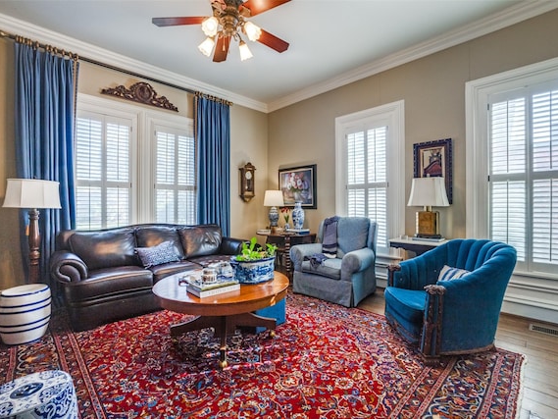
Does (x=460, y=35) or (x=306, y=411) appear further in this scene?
(x=460, y=35)

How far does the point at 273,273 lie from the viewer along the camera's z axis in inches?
100

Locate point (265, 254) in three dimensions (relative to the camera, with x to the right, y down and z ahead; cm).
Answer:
(-12, 39, 247)

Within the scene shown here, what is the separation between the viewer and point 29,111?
313cm

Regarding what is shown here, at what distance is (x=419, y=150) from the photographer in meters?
3.64

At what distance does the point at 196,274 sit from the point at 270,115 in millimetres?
3970

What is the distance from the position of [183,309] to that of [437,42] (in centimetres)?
394

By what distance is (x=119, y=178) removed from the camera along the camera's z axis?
3894mm

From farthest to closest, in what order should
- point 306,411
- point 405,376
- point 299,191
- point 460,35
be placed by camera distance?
1. point 299,191
2. point 460,35
3. point 405,376
4. point 306,411

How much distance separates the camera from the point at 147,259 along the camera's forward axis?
3401 millimetres

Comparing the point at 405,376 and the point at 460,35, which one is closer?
the point at 405,376

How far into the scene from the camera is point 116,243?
3.46 m

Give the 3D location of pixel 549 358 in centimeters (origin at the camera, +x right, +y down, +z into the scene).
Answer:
(201, 111, 215)

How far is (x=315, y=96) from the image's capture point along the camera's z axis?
4850 millimetres

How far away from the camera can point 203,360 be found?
2.14 meters

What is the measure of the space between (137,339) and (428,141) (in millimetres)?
3795

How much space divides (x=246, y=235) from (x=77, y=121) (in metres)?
3.03

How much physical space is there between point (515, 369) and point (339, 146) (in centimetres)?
332

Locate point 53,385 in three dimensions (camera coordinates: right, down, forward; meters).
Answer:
(-1.08, 0.84, 1.39)

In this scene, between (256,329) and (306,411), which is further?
(256,329)

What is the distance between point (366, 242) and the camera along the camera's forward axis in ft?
12.3

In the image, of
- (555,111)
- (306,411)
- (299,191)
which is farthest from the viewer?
(299,191)

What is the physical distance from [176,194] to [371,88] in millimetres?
3271
